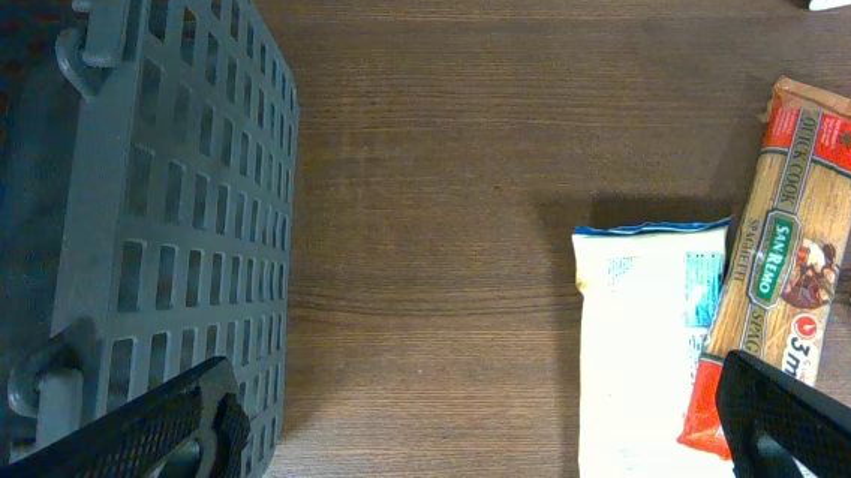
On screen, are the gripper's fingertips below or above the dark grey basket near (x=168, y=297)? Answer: Below
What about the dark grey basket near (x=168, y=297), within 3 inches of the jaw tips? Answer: No
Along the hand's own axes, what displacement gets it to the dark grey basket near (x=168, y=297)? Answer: 5.6 inches left, 2.3 inches down, 4.2 inches forward
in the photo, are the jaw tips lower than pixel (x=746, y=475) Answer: No
